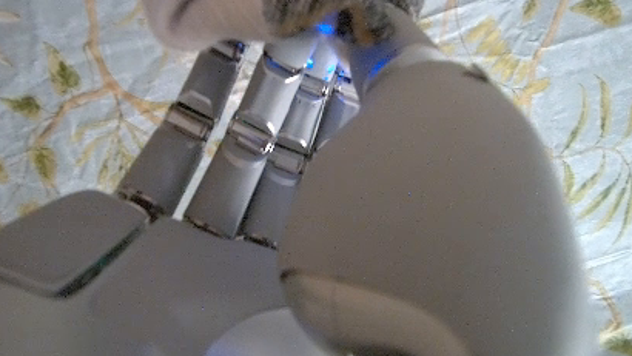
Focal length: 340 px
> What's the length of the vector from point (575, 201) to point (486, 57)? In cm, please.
Roughly 20.2 centimeters.
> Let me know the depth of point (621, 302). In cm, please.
Estimated at 49.0 centimeters.
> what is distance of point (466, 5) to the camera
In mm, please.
About 357 millimeters from the camera.
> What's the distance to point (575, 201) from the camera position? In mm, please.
440 millimeters or so.
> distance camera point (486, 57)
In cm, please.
37.5 centimeters or so.
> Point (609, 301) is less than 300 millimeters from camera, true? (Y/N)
N
